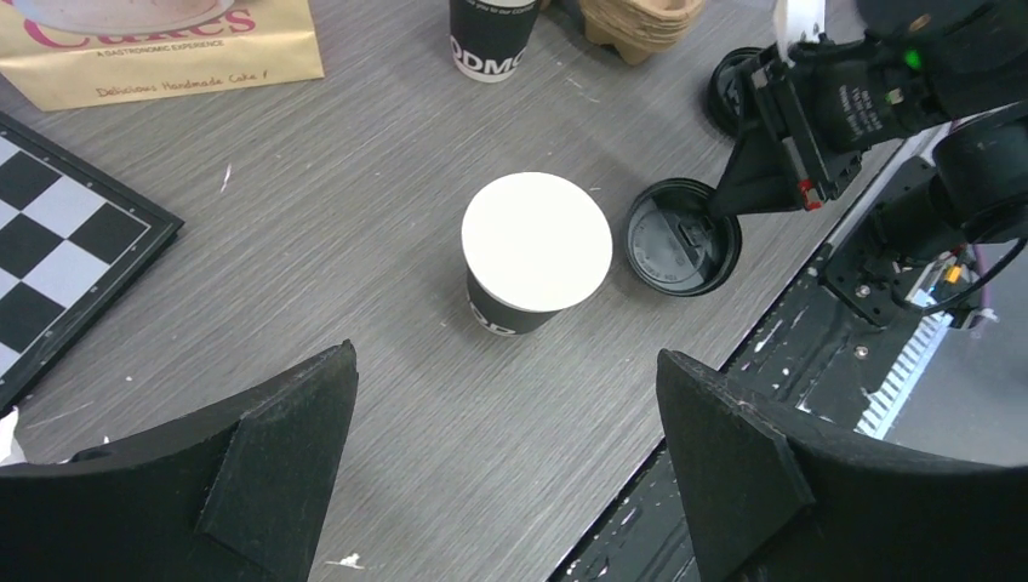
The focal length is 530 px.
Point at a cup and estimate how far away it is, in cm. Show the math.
Position in the image: (537, 243)
Endpoints: (466, 259), (611, 245)
Span in the image = √((611 − 466)² + (259 − 245)²) = 146 px
Physical span ≈ 8.6 cm
Distance = focal length × physical span ÷ span in the image = 530 × 8.6 ÷ 146 = 31.2 cm
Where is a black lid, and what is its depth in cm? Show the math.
Position in the image: (683, 245)
Endpoints: (684, 178), (684, 296)
Span in the image = 296 − 178 = 118 px
Physical span ≈ 9.3 cm
Distance = focal length × physical span ÷ span in the image = 530 × 9.3 ÷ 118 = 41.8 cm
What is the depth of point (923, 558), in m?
0.056
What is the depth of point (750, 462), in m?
0.091
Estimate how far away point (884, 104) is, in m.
0.274
